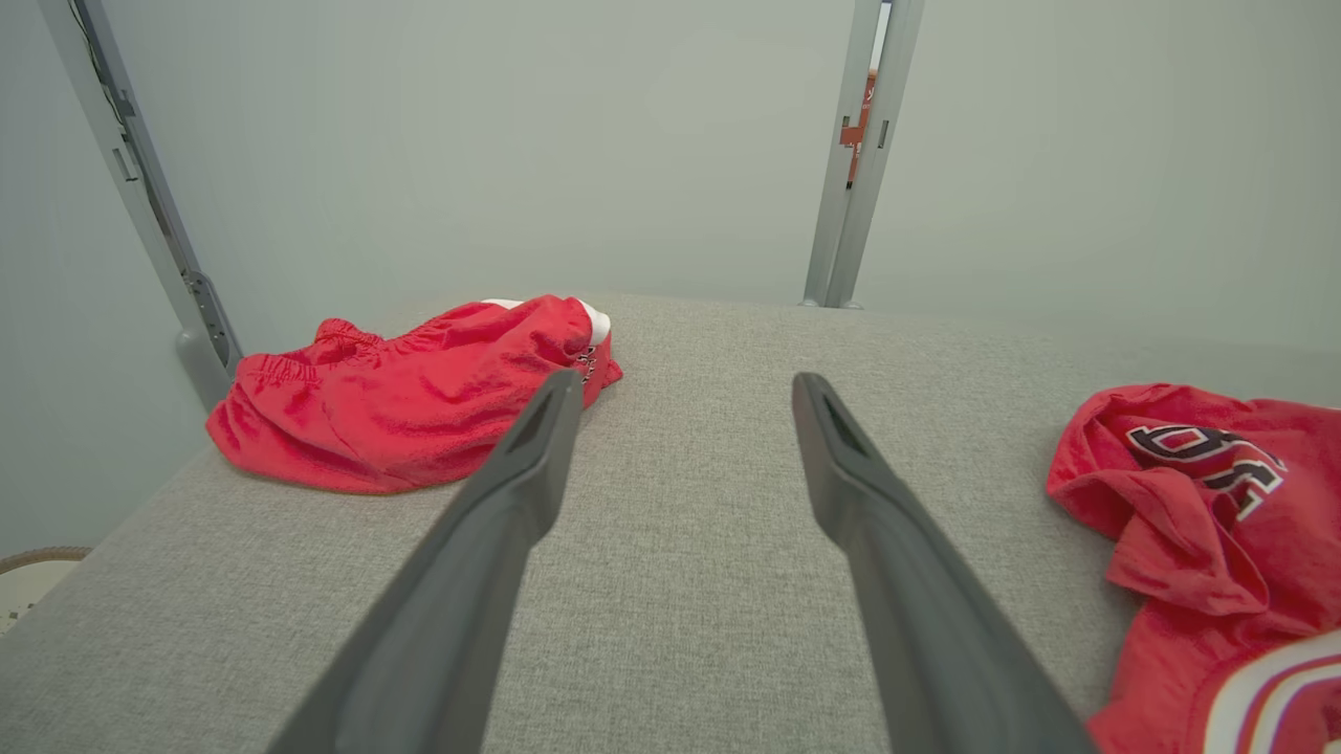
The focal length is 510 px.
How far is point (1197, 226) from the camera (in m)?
0.702
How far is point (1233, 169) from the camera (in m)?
0.661
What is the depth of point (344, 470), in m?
0.256
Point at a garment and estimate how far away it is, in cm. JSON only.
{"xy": [351, 415], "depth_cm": 25.9}
